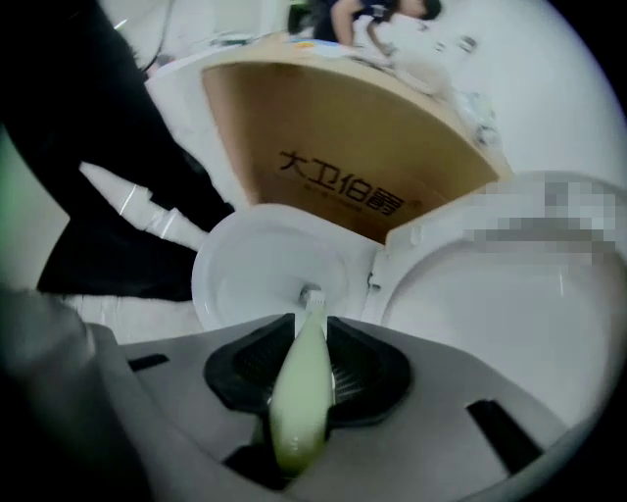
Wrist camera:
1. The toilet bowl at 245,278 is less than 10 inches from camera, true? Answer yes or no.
No.
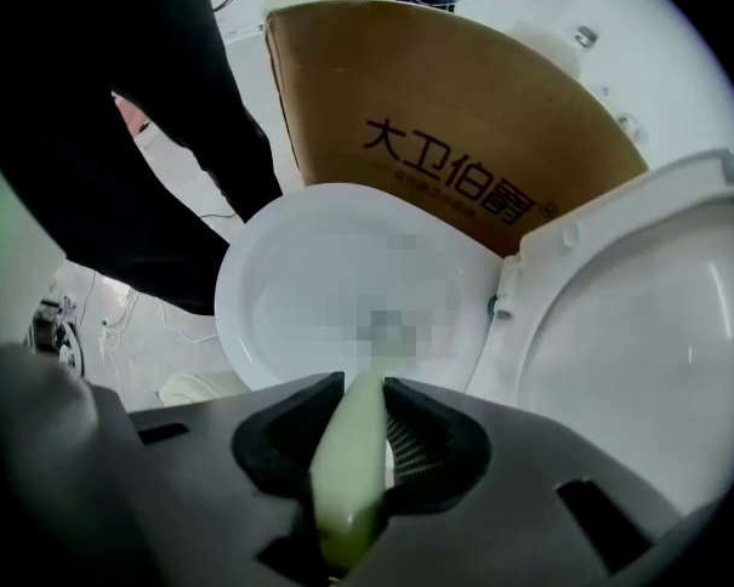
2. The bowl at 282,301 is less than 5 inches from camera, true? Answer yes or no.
No.
